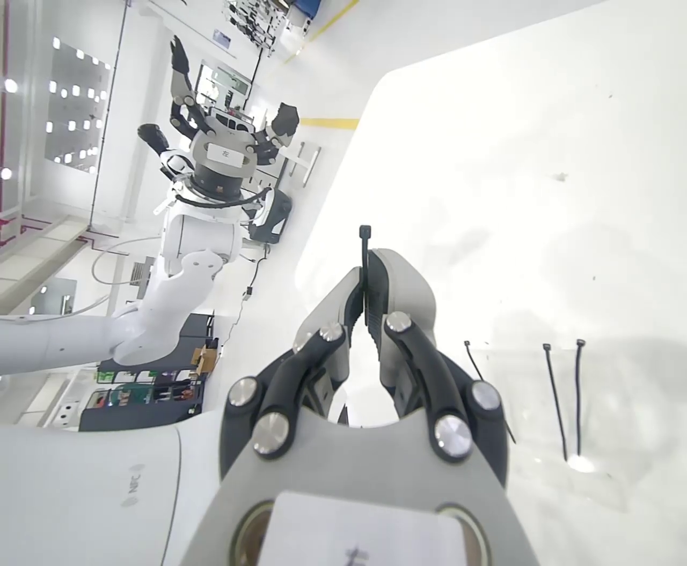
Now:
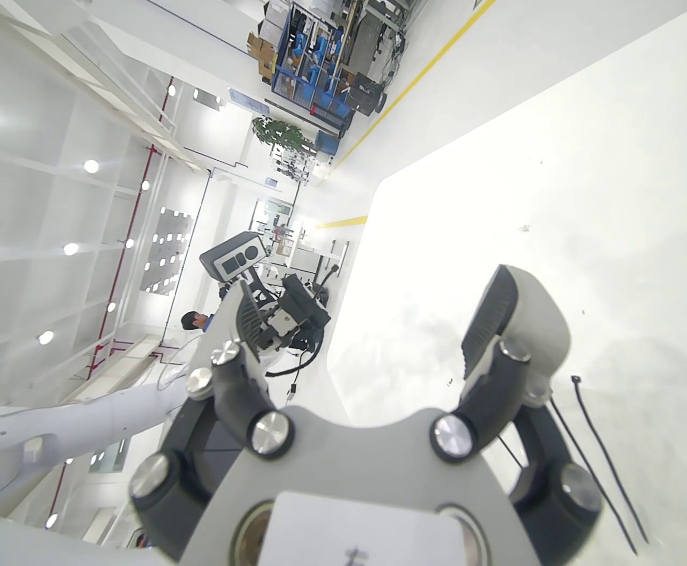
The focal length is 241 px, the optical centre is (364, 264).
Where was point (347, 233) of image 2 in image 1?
[321, 137]
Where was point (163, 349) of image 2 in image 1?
[94, 234]
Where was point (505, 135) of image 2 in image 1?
[576, 44]
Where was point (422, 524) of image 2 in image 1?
on the gripper
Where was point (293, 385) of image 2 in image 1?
[249, 287]
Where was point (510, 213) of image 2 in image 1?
[550, 155]
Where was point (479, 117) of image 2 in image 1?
[507, 14]
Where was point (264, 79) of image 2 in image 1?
out of view
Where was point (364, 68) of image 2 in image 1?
out of view
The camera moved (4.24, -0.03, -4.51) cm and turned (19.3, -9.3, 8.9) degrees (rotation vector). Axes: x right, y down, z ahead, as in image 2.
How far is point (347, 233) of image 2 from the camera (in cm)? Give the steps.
Match in image 1: (321, 137)
Lens distortion: small
Corrected for the turn = (321, 137) rotated by (-19.3, 9.3, -8.9) degrees = (352, 233)
Shift in x = 352 - 347 = 5 px, too small to triangulate
Depth: about 307.6 cm
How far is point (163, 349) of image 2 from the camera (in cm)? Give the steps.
Match in image 1: (94, 234)
Lens distortion: small
Corrected for the turn = (94, 234) rotated by (-19.3, 9.3, -8.9) degrees = (165, 350)
Shift in x = 165 - 163 = 2 px, too small to triangulate
Depth: about 579.7 cm
